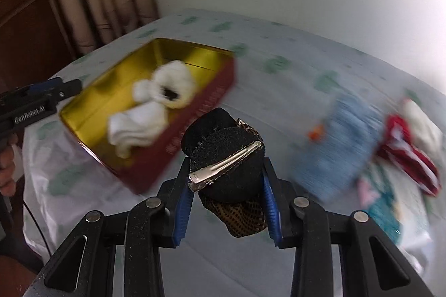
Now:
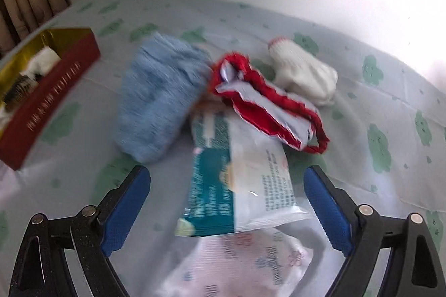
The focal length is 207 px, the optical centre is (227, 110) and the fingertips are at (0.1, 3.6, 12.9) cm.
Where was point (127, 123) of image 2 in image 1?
[324, 169]
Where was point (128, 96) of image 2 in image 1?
[330, 145]
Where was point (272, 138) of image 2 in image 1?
[417, 184]
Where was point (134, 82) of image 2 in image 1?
[338, 133]
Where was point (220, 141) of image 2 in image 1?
[385, 185]
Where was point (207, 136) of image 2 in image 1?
[377, 181]
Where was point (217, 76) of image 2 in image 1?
[389, 135]
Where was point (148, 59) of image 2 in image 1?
[350, 114]
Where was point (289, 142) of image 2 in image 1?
[428, 188]
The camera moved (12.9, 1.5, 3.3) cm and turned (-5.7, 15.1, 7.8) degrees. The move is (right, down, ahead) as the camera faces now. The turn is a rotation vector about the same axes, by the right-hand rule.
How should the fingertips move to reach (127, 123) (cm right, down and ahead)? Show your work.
Same point in image 1: (324, 169)
Lens distortion: too large to triangulate
Depth by eye ~ 15.9 cm
Right of the camera ~ -8.4 cm
Down from the camera ~ 1.1 cm
Offset = (right, down, depth) - fingertips = (-8.4, 1.1, 15.9) - (0.1, 3.6, 12.9) = (-8.5, -2.5, 3.0) cm
Would the fingertips close on that exact spot? no
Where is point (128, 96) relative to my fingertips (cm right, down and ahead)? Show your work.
Same point in image 1: (330, 145)
Lens distortion: too large to triangulate
Depth by eye ~ 15.6 cm
Right of the camera ~ -8.1 cm
Down from the camera ~ -1.2 cm
Offset = (right, down, depth) - fingertips = (-8.1, -1.2, 15.6) - (0.1, 3.6, 12.9) = (-8.2, -4.8, 2.7) cm
Would the fingertips close on that exact spot? no
